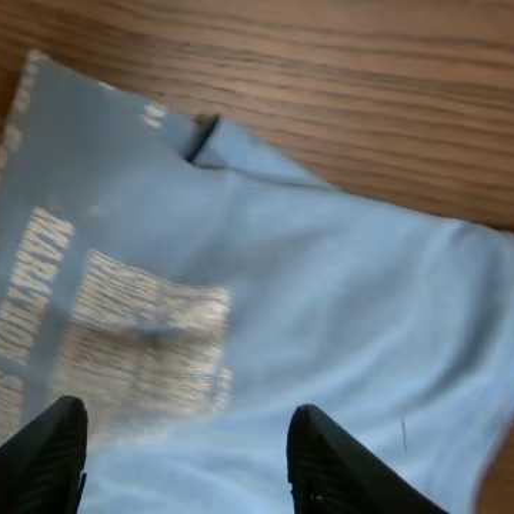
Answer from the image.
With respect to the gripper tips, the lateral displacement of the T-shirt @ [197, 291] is 0.3 cm right.
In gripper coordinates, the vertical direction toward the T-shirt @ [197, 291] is down.
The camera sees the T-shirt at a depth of 19.5 cm.
